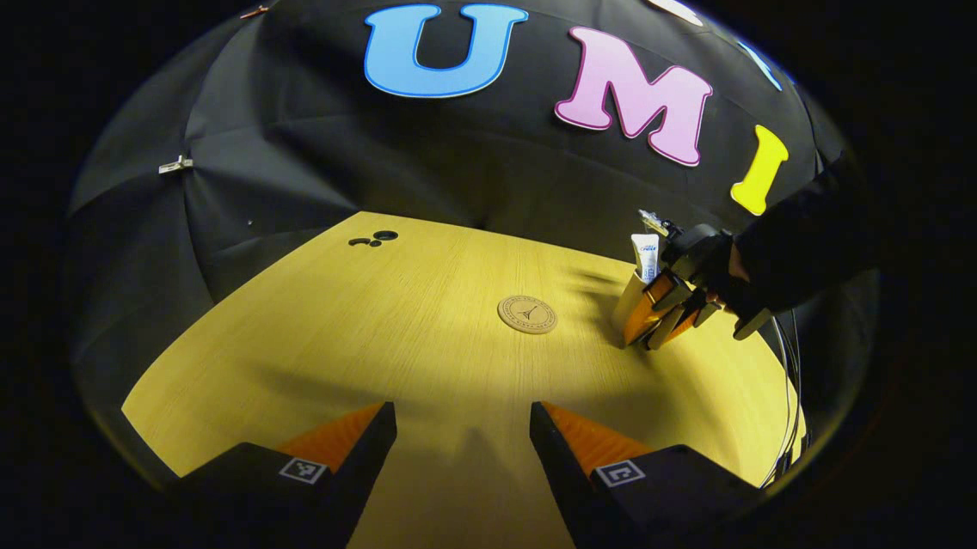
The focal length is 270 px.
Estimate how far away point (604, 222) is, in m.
0.57
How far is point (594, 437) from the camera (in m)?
0.10
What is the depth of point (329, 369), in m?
0.25
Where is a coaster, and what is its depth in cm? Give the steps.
Position in the image: (526, 313)
Endpoints: (498, 305), (555, 324)
Size in the image = √((555 - 498)² + (324 - 305)²) = 60 px
Real size ≈ 8.8 cm
Distance from the camera = focal length · real size / size in the image = 270 · 8.8 / 60 = 39.6 cm
